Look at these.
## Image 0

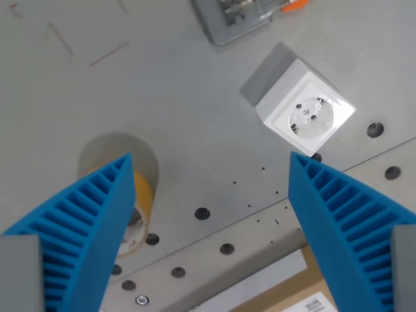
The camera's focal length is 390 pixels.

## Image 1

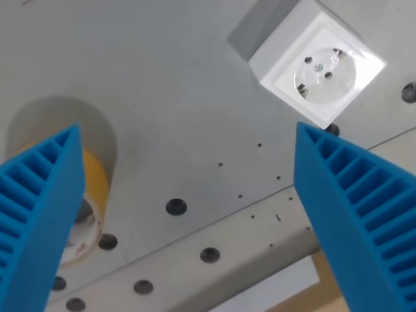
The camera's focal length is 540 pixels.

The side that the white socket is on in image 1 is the right.
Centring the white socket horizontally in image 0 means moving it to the left.
